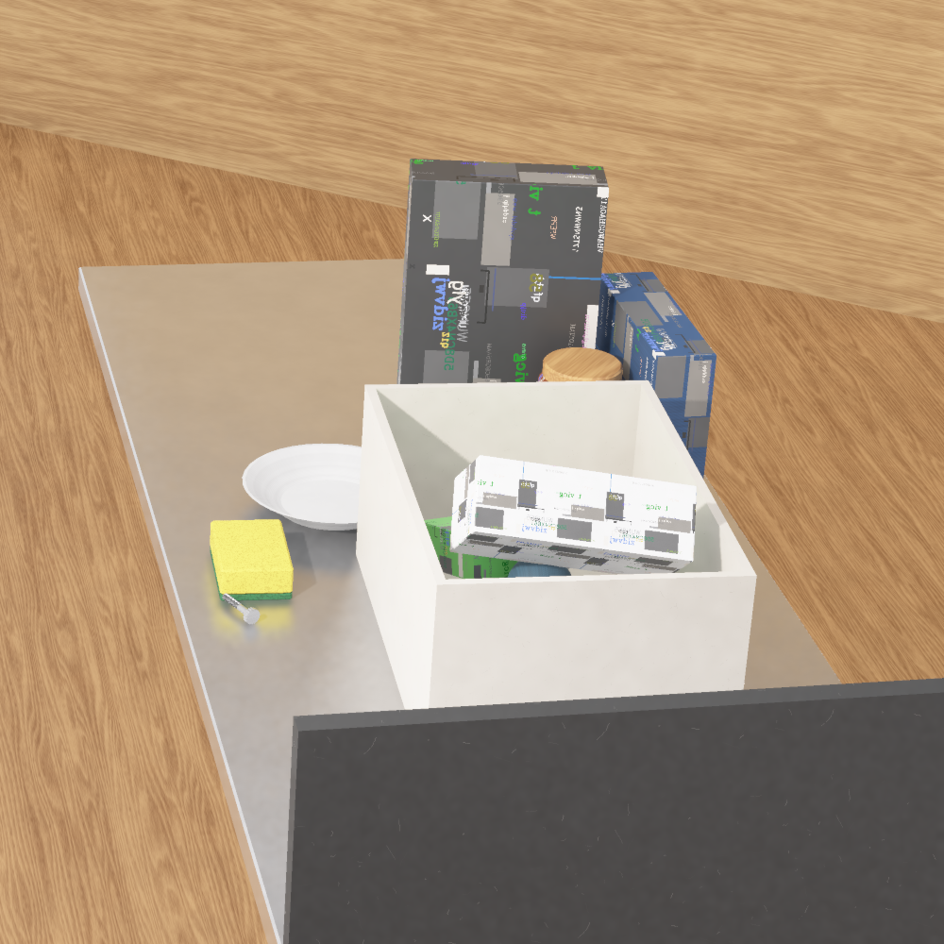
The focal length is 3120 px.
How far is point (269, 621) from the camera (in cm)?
272.9
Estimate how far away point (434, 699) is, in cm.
249.3
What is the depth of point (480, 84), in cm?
566.0
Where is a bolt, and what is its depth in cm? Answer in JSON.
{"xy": [248, 613], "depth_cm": 271.5}
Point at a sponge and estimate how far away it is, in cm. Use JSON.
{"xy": [251, 560], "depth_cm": 276.4}
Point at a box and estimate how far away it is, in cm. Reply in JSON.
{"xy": [572, 517], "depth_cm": 251.7}
